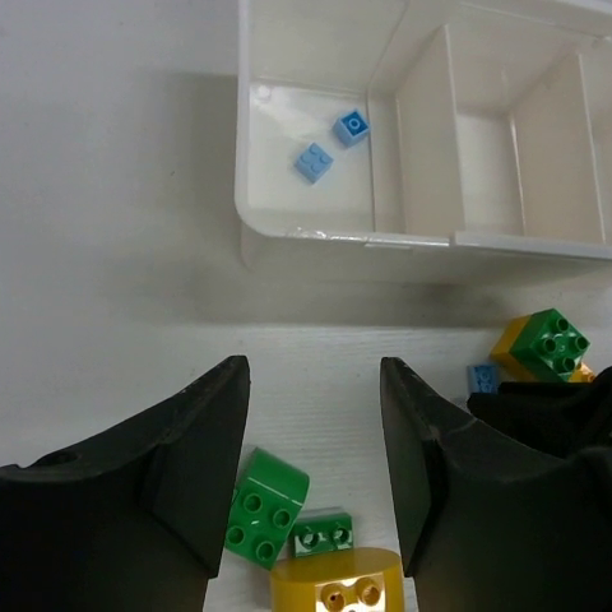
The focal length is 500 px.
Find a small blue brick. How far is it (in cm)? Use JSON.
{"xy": [351, 128], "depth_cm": 29.7}
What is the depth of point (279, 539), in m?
0.236
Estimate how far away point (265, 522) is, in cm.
23.5
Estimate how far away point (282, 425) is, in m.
0.266
